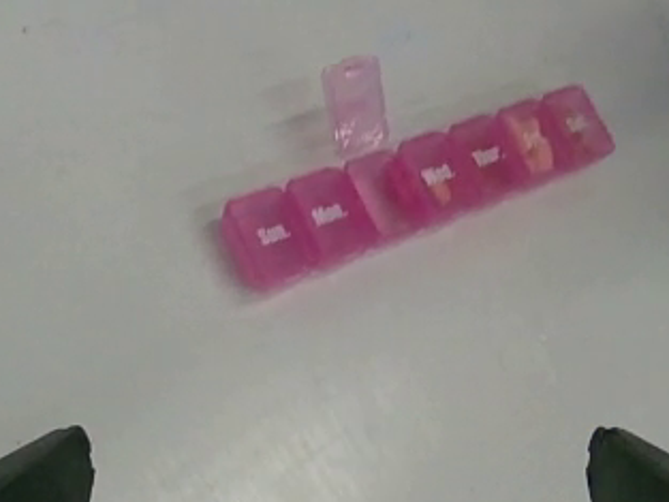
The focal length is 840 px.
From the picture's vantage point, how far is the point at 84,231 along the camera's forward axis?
1.131 ft

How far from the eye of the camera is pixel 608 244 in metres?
0.42

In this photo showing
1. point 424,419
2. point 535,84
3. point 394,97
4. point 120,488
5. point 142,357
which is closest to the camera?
point 120,488

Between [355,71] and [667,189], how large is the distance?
0.19 meters

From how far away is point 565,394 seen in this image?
0.38 m

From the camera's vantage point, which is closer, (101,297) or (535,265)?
(101,297)

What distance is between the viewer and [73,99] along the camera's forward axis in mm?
364

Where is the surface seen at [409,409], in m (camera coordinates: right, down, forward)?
(0.031, 0.068, 0.356)

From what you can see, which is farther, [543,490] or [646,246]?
[646,246]

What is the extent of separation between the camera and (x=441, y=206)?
37.4 centimetres

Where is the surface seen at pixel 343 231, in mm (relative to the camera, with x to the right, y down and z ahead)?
(2, -7, 354)

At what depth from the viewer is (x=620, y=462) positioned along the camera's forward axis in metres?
0.13

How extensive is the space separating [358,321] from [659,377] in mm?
153

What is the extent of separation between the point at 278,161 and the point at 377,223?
56 mm

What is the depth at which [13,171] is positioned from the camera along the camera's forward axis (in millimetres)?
345

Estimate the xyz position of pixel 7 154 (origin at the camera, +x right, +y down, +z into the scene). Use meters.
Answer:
(-0.133, -0.038, 0.346)

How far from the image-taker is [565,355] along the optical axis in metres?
0.39

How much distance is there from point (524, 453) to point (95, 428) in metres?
0.18

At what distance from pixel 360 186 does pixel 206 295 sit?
0.262 feet

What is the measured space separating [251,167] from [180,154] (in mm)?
31

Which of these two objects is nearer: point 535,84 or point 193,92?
point 193,92

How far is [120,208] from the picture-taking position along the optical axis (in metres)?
0.35

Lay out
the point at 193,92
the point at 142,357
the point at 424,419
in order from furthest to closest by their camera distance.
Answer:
1. the point at 193,92
2. the point at 424,419
3. the point at 142,357
